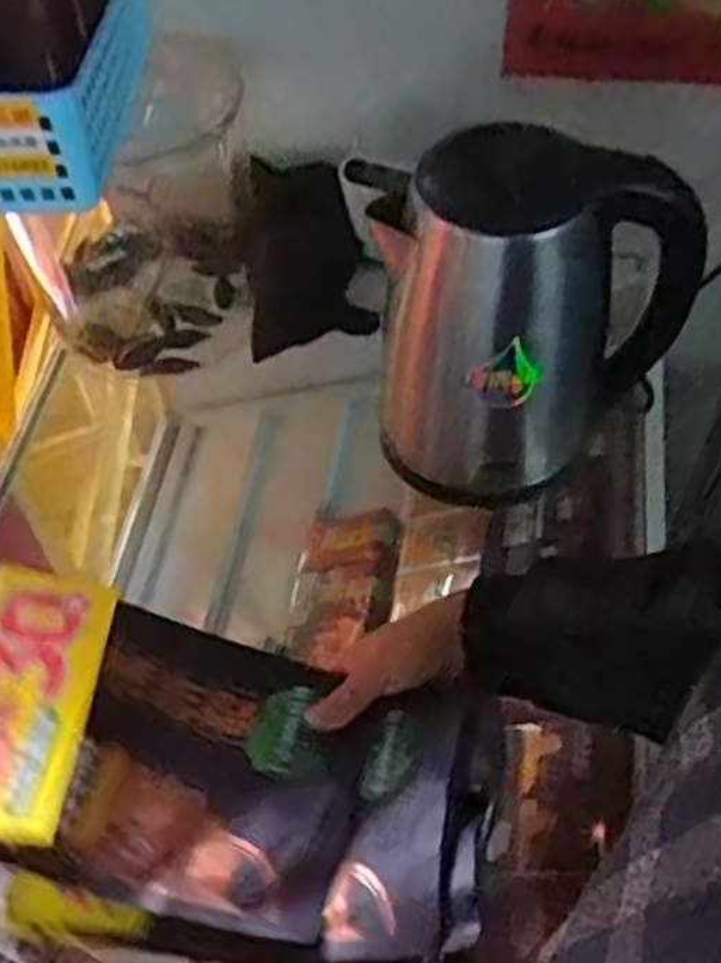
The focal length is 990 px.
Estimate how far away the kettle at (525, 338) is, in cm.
69.8
